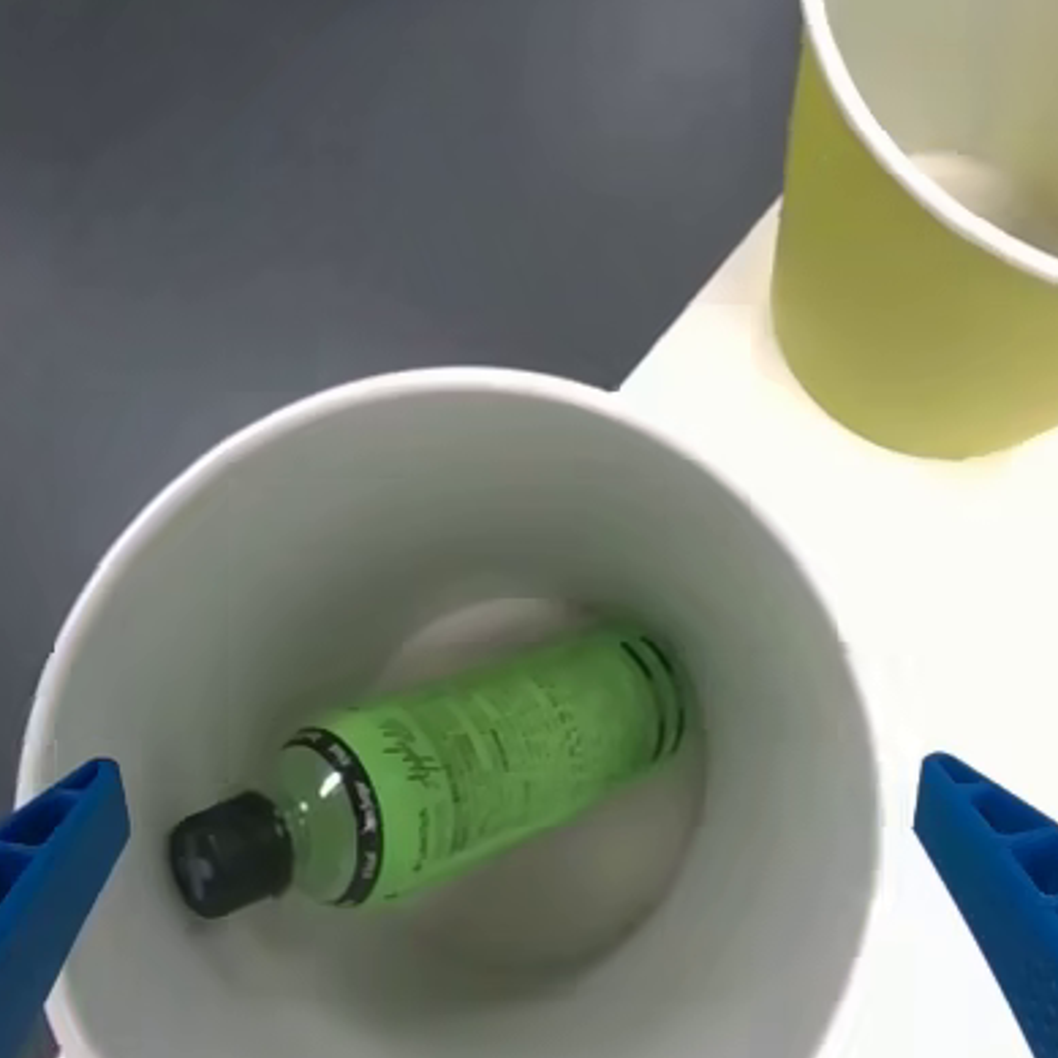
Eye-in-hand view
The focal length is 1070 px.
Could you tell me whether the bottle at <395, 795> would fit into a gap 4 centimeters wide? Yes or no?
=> No.
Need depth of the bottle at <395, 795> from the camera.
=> I'd estimate 33 centimeters.
